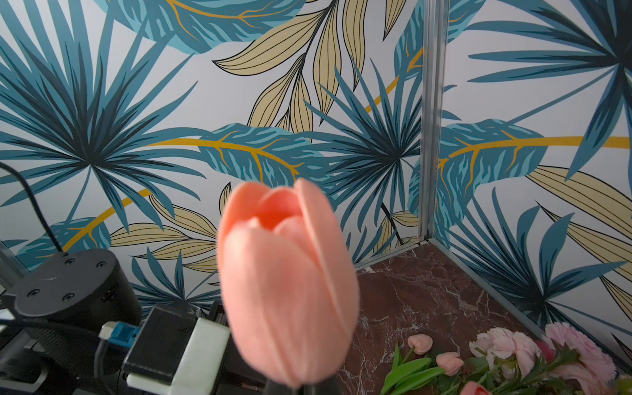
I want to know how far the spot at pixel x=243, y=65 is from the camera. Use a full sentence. Measured from the camera, the spot at pixel x=243, y=65 is 468 millimetres away.
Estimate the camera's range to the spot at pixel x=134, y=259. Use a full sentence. The spot at pixel x=134, y=259 has a depth from the camera of 573 millimetres.
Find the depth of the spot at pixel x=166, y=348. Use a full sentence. The camera sees the spot at pixel x=166, y=348 at a depth of 123 millimetres.
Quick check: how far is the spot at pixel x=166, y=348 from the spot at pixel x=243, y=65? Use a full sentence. The vector from the spot at pixel x=166, y=348 to the spot at pixel x=243, y=65 has a length of 472 millimetres.
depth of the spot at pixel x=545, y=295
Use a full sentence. The camera's distance to the spot at pixel x=545, y=295 comes out to 521 millimetres.
